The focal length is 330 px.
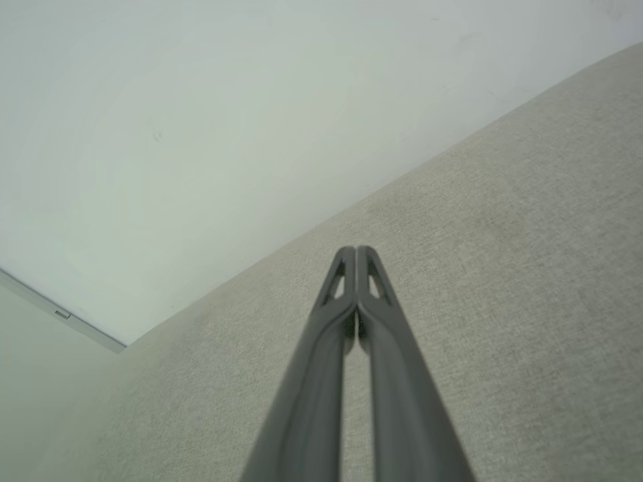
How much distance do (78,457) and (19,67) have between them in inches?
25.86

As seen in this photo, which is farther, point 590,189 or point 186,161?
point 186,161

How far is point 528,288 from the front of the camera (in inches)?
7.64

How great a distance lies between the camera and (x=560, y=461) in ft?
0.44

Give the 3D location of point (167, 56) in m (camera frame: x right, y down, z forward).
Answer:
(-0.259, -0.313, 0.568)

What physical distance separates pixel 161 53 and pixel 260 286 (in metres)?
0.44

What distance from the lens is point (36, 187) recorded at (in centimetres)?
75.6

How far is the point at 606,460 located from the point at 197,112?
2.254 feet

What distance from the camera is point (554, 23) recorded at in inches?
18.32

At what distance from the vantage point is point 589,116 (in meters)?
0.27

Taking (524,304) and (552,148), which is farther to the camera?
(552,148)

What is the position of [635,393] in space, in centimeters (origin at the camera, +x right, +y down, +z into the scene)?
(14.1, 6.9, 13.1)

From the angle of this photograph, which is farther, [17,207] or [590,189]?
[17,207]

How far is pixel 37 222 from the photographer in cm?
81.5

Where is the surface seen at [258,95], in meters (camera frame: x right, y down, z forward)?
(-0.110, -0.258, 0.587)

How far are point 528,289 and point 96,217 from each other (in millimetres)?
878

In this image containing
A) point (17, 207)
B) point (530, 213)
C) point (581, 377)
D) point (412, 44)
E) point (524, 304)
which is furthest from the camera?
point (17, 207)

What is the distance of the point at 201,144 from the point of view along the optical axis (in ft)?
2.14

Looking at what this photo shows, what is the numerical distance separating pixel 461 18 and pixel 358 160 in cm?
28.2

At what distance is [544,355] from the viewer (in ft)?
0.54

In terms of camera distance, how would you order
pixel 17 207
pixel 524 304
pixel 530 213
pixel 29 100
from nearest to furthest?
pixel 524 304 < pixel 530 213 < pixel 29 100 < pixel 17 207

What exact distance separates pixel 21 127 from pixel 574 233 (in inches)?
36.36

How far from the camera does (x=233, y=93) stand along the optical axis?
59.0 cm
